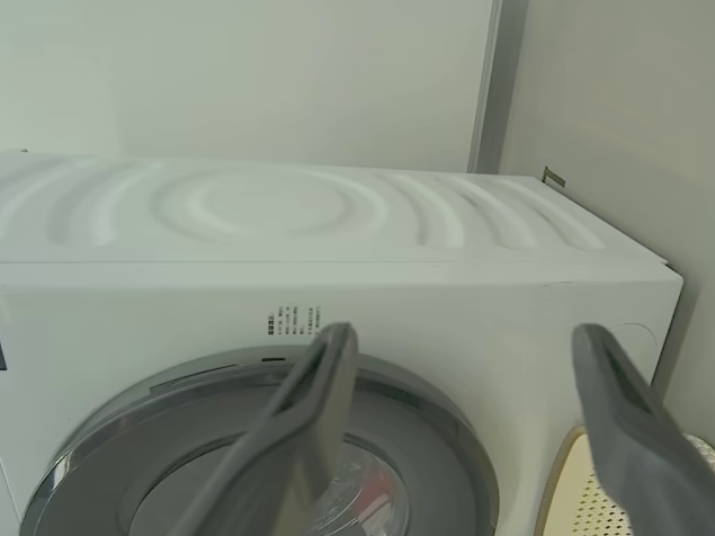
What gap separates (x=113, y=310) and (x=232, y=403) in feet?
0.403

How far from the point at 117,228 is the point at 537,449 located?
0.518 meters

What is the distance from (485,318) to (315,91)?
0.656 meters

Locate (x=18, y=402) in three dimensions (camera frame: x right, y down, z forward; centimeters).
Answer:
(-28.7, 11.7, 51.4)

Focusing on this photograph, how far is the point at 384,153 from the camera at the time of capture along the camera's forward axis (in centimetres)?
113.0

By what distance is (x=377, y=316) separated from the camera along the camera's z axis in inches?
21.06

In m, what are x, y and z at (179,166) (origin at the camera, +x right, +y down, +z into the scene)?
(-0.257, -0.147, 0.899)

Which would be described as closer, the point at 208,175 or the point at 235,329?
the point at 235,329

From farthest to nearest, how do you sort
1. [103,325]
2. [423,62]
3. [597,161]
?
1. [423,62]
2. [597,161]
3. [103,325]

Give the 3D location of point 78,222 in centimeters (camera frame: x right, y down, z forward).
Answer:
(-27.5, -4.3, 61.5)

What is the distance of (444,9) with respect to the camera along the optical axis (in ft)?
3.456

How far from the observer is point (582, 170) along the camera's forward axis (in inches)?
34.47

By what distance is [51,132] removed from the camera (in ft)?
3.357

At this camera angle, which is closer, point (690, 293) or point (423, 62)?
point (690, 293)

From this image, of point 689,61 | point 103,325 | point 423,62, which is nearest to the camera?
point 103,325

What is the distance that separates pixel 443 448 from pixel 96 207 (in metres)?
0.458

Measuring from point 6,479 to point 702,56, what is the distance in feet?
2.779

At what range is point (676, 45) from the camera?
2.203 ft

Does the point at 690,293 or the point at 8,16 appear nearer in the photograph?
the point at 690,293

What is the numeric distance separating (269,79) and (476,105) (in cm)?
39.2

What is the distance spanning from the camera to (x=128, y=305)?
0.498m

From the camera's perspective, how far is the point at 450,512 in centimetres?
60.3

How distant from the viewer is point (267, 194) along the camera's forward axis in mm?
785
